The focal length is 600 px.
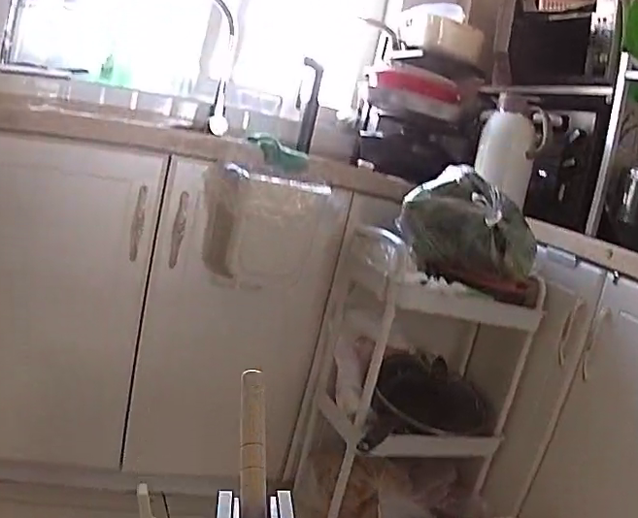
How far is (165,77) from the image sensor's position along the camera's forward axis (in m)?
1.574

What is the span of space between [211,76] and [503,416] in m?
1.163

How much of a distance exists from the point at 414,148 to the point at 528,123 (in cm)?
33.5

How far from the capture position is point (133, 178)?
3.433 ft

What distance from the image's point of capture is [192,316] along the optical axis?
1.137 m

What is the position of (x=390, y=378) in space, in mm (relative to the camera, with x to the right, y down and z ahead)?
(149, 241, 1200)

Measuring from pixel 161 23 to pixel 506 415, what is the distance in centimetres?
133.0

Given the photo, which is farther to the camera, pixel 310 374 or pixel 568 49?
pixel 568 49

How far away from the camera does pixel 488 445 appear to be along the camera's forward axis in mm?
1157

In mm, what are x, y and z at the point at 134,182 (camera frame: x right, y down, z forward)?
(-330, -145, 1049)

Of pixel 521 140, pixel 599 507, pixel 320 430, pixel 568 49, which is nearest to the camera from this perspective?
pixel 599 507

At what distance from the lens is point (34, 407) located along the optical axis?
1066 mm

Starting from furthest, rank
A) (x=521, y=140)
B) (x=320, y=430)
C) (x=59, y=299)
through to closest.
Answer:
(x=521, y=140) > (x=320, y=430) > (x=59, y=299)

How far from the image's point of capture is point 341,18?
1.736 metres

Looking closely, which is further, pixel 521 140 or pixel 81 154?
pixel 521 140

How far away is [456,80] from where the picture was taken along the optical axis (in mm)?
1564

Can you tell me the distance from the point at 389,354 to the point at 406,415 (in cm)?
14.5

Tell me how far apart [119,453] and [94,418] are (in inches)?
3.95

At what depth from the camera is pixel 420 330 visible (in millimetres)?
1268

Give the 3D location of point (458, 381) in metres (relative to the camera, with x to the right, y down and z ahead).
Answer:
(0.309, 0.259, 1.265)

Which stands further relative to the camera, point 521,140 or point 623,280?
point 521,140

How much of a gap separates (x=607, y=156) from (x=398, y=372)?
70.2cm

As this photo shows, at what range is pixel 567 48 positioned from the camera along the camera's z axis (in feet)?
4.879
